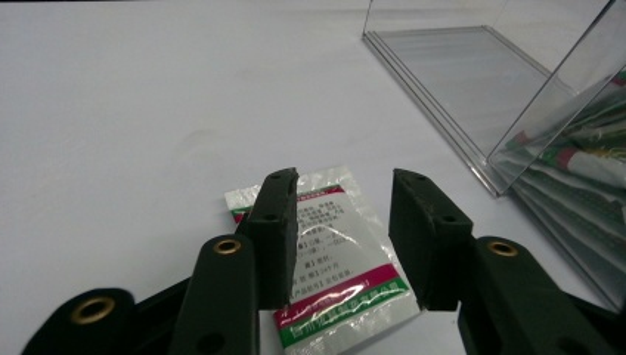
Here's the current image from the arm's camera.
(1) Compute the depth of the spot at x=105, y=30 in camera coordinates. Tell me briefly.
Solution: Around 0.251 m.
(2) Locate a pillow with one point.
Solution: The camera can't see the pillow from here.
(3) Please estimate how far the spot at x=606, y=138 lies from the spot at x=16, y=262. Tell me briefly.
Solution: Around 0.265 m.
